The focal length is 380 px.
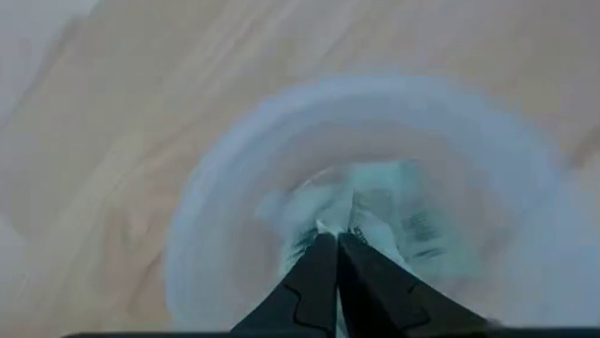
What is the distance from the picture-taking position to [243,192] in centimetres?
15.6

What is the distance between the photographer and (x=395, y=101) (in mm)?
149

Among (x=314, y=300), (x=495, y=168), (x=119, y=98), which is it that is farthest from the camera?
(x=119, y=98)

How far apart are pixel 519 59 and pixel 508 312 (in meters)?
0.095

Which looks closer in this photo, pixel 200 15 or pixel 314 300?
pixel 314 300

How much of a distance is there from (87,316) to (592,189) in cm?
20.9

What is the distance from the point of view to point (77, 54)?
167 millimetres

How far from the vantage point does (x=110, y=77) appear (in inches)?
6.48

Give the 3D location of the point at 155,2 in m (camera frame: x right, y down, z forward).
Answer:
(-0.061, -0.070, 0.163)

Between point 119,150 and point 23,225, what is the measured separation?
0.189 feet

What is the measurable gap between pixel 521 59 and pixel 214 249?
14.0cm

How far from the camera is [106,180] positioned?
0.537 feet

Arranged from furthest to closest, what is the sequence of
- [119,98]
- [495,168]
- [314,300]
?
[119,98] → [495,168] → [314,300]

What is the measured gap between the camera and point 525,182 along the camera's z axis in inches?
5.59

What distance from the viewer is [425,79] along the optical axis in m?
0.148

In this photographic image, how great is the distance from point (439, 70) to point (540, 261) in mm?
81

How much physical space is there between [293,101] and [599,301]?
0.136 m

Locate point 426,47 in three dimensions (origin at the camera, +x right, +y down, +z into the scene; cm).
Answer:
(4.9, -4.6, 14.8)

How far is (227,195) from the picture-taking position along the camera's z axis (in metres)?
0.157

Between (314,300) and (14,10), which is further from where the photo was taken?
(14,10)

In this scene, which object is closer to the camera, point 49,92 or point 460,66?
point 460,66

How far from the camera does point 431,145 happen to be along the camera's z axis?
0.482 ft

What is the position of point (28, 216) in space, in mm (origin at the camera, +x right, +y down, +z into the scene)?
(-121, 21, 168)
